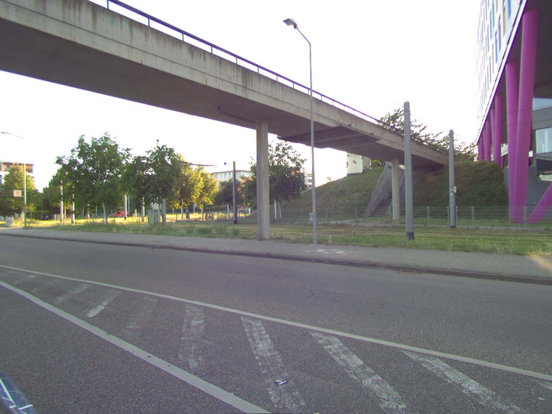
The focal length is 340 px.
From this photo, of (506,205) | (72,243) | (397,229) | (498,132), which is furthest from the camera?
(498,132)

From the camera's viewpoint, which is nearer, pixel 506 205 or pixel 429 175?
pixel 506 205

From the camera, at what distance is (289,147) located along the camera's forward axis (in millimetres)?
33052

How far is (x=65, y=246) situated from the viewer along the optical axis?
15.9m

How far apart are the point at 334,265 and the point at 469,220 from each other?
20351mm

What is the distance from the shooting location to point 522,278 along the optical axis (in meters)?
7.62

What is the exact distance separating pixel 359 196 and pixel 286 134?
2212 cm

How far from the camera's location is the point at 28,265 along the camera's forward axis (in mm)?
9751

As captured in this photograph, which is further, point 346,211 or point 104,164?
point 346,211

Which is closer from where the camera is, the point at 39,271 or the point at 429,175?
the point at 39,271

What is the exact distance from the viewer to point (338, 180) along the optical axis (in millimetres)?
47222

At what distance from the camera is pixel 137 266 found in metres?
9.64

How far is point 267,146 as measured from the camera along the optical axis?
17.4 metres

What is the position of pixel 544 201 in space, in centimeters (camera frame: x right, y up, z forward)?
(1898, 36, 2462)

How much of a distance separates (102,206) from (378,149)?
2337cm

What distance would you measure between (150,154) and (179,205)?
32903mm

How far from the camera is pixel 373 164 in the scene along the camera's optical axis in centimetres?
5658

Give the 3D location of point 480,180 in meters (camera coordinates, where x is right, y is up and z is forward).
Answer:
(19.82, 2.53, 33.75)

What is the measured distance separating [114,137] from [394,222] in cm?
2473

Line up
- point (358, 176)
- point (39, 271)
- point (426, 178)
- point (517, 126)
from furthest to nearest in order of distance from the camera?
point (358, 176)
point (426, 178)
point (517, 126)
point (39, 271)

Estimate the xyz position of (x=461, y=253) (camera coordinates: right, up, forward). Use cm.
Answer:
(577, -141, 1081)

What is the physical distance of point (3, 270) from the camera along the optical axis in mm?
8842

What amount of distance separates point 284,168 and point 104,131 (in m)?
15.9
